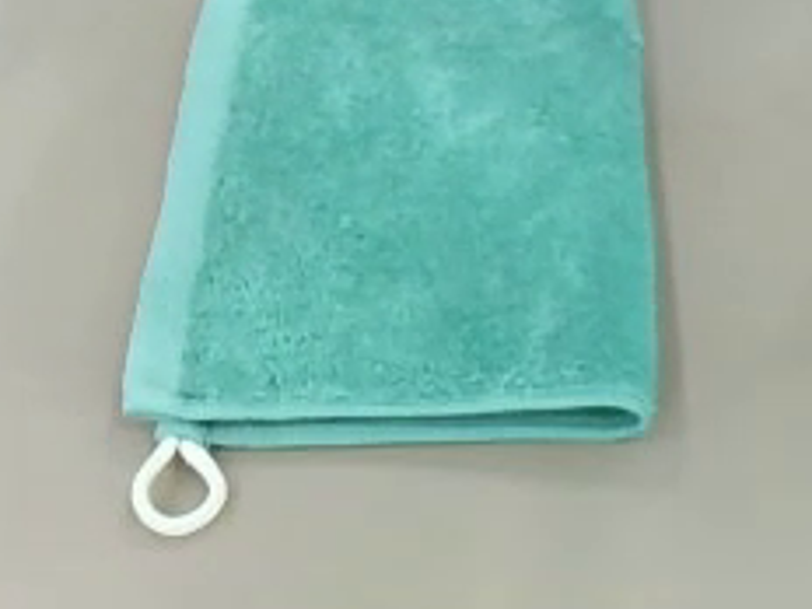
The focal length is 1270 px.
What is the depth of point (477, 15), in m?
0.478
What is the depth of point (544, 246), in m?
0.434
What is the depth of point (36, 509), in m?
0.382
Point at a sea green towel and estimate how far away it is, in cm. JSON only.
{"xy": [404, 250], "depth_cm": 42.7}
